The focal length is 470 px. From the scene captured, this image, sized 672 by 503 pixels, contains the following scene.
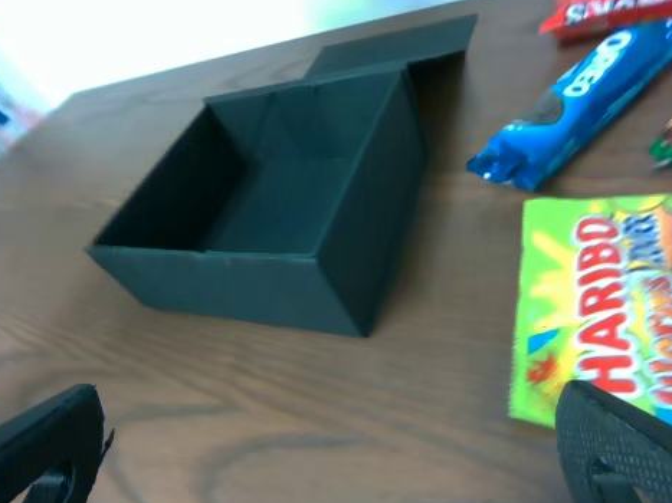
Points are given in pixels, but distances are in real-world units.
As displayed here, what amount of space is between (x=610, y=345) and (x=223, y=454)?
21.4cm

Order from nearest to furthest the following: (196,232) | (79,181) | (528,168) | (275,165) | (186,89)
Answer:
(528,168) < (196,232) < (275,165) < (79,181) < (186,89)

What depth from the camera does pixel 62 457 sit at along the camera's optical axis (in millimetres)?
81

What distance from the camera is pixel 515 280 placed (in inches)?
10.94

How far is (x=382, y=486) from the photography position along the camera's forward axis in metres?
0.229

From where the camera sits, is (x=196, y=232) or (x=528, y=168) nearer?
(x=528, y=168)

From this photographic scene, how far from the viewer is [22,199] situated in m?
0.672

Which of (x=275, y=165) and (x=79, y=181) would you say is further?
(x=79, y=181)

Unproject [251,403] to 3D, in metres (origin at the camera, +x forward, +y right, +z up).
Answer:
(0.288, -0.053, -0.094)

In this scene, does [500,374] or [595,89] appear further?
[595,89]

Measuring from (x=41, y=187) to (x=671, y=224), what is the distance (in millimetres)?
750

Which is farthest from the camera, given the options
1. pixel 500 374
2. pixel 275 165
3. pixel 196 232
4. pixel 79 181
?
pixel 79 181

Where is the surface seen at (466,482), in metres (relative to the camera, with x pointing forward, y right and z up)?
(0.216, 0.060, -0.107)

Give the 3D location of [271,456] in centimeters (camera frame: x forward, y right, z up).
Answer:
(26.0, -3.6, -11.5)

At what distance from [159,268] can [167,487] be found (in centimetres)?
13.6

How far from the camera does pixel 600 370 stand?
214 millimetres

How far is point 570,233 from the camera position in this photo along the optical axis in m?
0.271

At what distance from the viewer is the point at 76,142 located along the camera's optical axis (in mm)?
746

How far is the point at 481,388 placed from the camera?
24.3 cm

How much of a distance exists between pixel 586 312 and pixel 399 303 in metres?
0.106

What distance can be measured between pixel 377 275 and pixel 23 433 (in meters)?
0.244

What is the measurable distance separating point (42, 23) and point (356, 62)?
714mm

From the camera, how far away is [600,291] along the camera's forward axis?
0.777 feet
